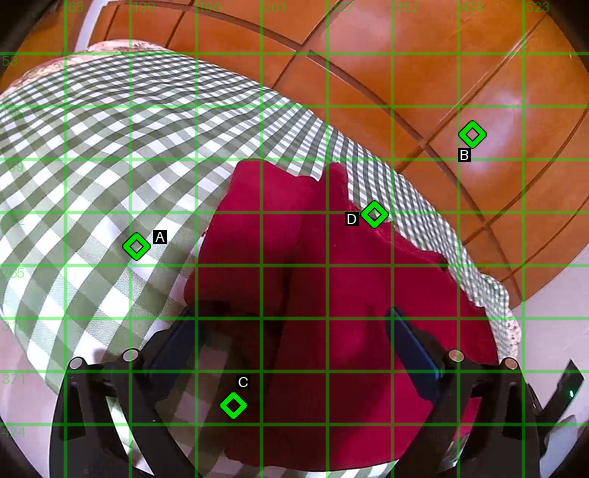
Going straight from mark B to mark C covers 72 centimetres.
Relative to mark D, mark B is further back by 10 centimetres.
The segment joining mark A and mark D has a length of 30 centimetres.
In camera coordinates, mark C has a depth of 9 centimetres.
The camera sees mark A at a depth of 11 centimetres.
